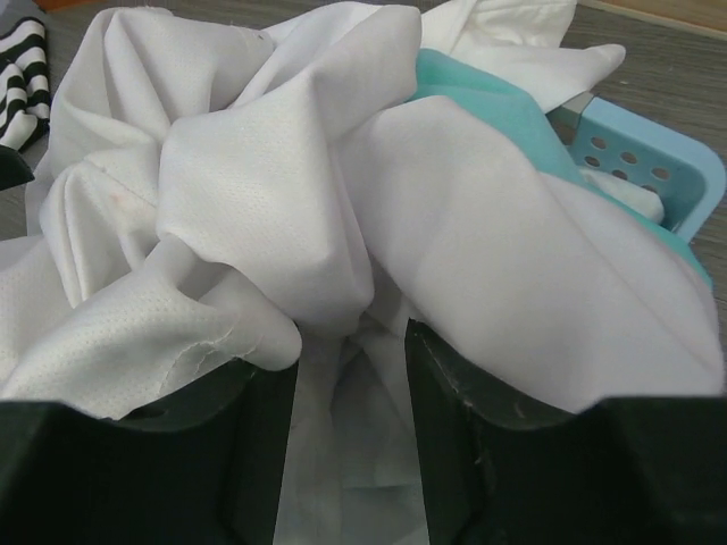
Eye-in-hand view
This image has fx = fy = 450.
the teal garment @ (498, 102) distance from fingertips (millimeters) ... 98
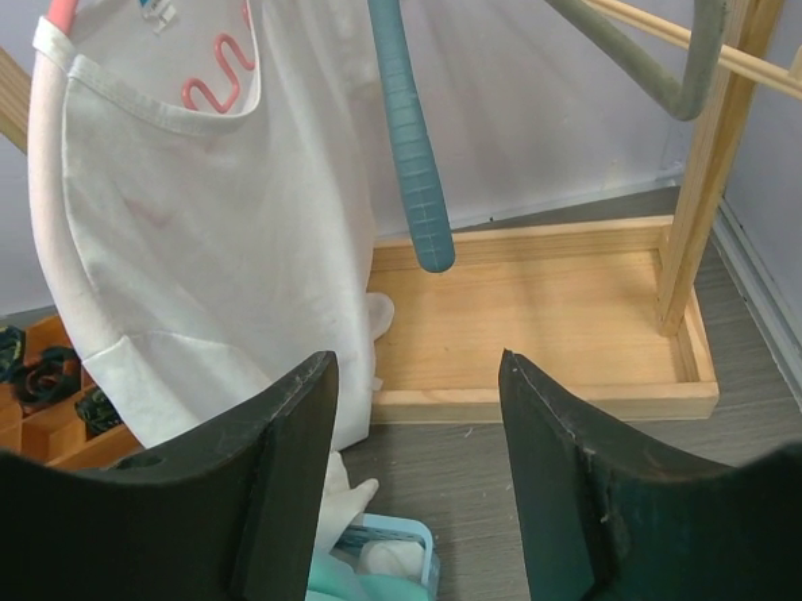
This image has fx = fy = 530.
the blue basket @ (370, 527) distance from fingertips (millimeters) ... 363
